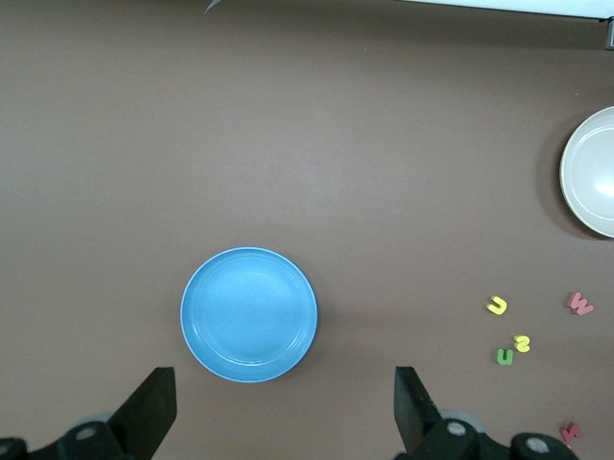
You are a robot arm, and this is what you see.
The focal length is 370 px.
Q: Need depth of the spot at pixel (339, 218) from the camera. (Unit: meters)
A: roughly 0.56 meters
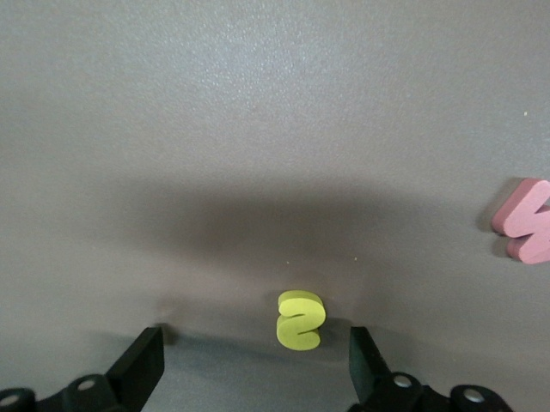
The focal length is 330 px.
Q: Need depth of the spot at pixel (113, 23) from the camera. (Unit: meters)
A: roughly 0.12 meters
